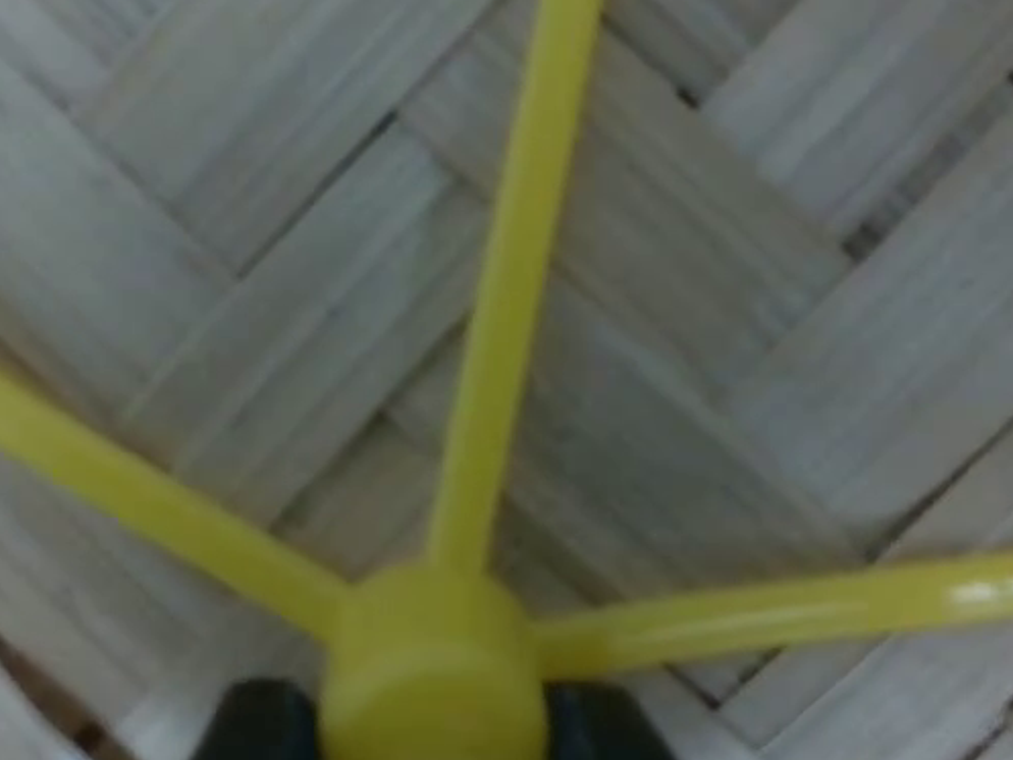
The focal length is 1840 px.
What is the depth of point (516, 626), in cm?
11.6
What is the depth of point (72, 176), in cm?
12.6
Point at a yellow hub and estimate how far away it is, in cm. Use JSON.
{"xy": [429, 722], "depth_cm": 11.0}
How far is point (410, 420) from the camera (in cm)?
12.4
